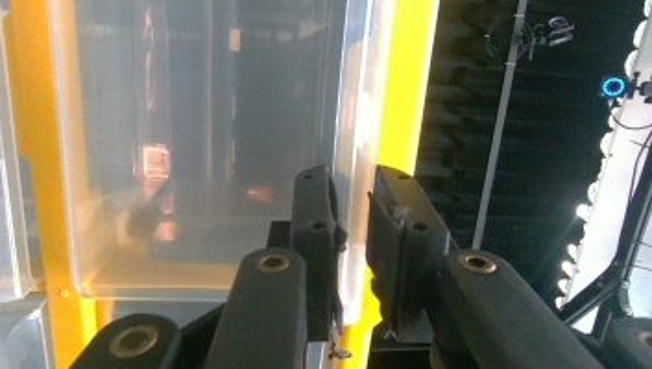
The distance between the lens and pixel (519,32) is 225 cm.
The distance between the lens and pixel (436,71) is 229 cm.
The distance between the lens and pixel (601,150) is 259 cm.
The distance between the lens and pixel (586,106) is 250 cm.
